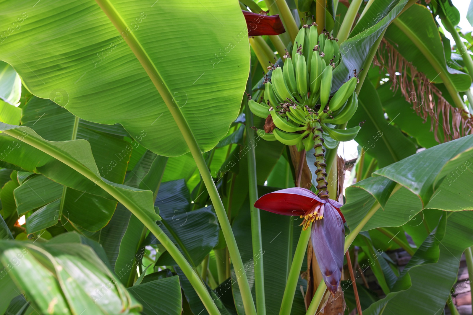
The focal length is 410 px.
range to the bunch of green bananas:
1.22 metres
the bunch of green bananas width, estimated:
0.30 metres
